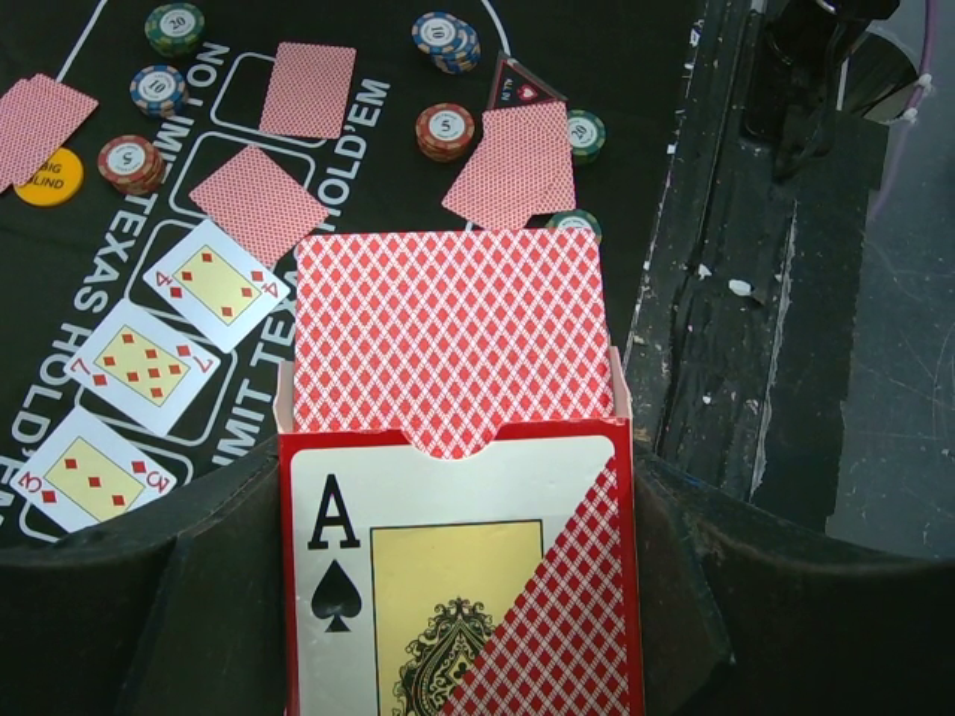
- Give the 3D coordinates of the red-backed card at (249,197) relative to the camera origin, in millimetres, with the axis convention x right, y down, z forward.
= (-160, -122, 431)
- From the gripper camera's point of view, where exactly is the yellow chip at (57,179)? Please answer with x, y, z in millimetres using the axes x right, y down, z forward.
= (-302, -135, 426)
